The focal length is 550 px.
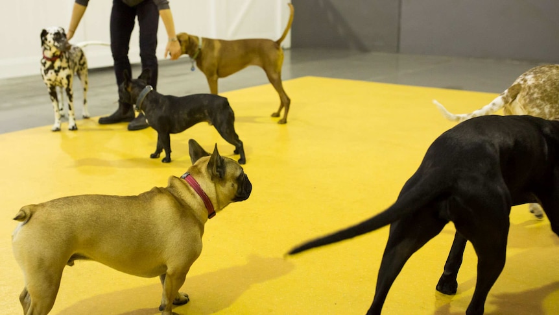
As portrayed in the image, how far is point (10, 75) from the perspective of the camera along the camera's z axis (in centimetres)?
841

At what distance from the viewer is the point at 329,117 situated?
5.97m

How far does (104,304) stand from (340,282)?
106cm

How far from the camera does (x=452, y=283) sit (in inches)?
97.6

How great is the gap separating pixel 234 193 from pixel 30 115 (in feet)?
14.8

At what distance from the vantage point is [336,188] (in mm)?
3840

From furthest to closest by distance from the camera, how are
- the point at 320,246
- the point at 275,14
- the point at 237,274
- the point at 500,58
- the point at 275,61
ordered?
the point at 275,14, the point at 500,58, the point at 275,61, the point at 237,274, the point at 320,246

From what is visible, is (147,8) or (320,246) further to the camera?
(147,8)

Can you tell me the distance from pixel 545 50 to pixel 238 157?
856 centimetres

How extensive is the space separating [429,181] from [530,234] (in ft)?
5.37

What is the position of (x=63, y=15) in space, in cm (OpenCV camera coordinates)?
(-346, -228, 885)

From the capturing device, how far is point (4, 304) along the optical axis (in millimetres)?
2357

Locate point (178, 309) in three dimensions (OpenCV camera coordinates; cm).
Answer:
(-43, 65, 238)

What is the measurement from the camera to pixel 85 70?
5.84 m

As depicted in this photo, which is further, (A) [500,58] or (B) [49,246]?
(A) [500,58]

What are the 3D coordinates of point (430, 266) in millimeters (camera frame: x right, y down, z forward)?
(747, 540, 2736)

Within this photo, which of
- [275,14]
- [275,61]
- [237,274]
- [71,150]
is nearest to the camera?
[237,274]

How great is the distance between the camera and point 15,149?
4.71 m

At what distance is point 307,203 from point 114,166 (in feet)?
5.40

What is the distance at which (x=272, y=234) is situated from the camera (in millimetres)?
3090

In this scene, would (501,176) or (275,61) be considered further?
(275,61)

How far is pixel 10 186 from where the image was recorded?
3.82 meters

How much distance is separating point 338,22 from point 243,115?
7761 millimetres
